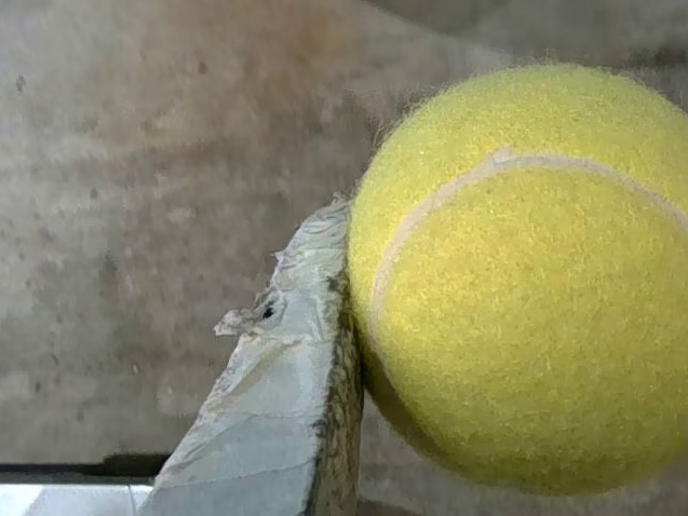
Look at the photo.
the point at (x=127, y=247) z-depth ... 0.78 m
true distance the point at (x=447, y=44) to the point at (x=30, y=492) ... 0.55 m
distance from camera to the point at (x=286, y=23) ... 0.80 m
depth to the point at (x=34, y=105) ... 0.85 m
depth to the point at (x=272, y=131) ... 0.77 m
